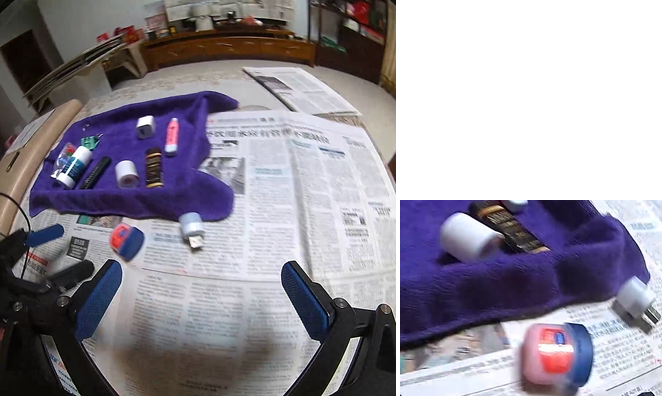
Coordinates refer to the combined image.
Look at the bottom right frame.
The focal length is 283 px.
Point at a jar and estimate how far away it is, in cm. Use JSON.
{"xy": [556, 360], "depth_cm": 13.9}
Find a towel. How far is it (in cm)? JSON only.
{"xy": [414, 295], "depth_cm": 13.1}
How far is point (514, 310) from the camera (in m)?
0.17
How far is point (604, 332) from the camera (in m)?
0.18
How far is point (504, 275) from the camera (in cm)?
14.7
